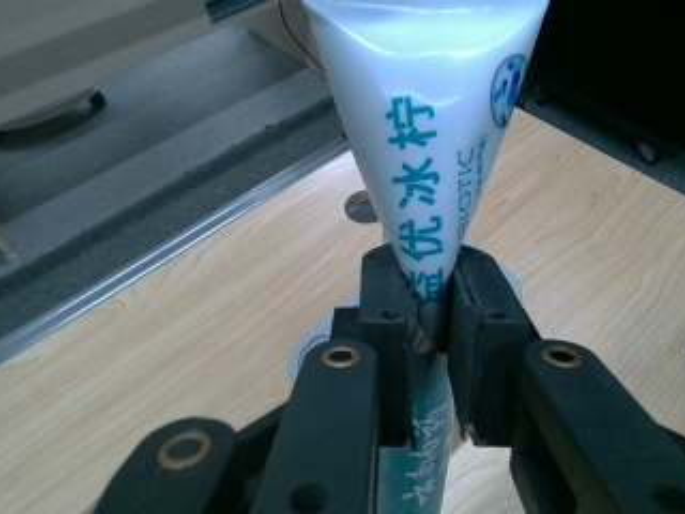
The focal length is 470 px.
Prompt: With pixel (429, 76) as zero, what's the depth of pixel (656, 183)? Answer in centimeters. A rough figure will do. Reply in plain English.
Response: Depth-wise, pixel (656, 183) exceeds pixel (429, 76) by 41 cm.

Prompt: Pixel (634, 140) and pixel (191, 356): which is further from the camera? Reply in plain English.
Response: Seen from the camera, of pixel (634, 140) and pixel (191, 356) the further one is pixel (634, 140).

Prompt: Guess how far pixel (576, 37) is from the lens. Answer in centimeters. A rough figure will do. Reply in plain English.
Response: The distance between the lens and pixel (576, 37) is 127 cm.

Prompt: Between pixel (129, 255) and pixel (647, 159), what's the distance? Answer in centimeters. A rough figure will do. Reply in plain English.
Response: Straight-line distance, pixel (129, 255) to pixel (647, 159): 153 cm.

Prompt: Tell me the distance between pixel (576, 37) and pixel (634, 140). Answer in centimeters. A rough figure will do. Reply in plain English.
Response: distance from pixel (576, 37) to pixel (634, 140) is roughly 35 cm

